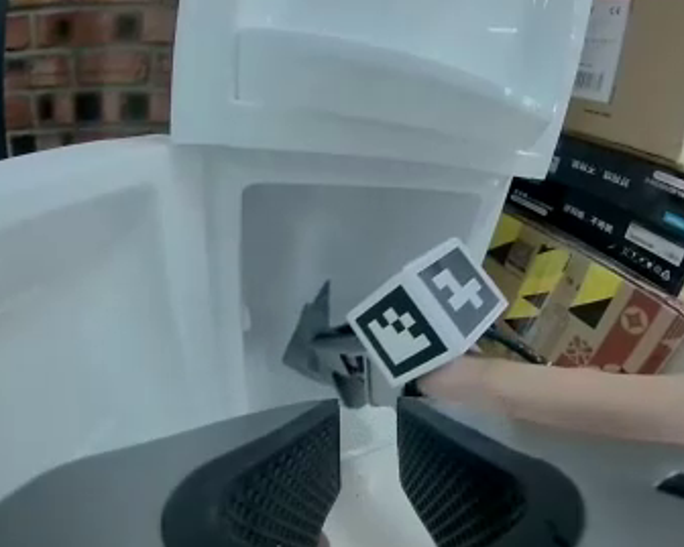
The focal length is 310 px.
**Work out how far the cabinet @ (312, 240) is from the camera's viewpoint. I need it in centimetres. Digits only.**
38.7

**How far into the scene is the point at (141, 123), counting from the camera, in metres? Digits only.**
0.393

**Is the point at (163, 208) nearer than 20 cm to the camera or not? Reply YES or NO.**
YES

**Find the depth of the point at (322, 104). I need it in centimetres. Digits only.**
13.1

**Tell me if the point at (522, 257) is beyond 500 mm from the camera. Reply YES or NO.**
NO

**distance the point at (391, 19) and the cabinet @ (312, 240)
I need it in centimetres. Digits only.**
27.3

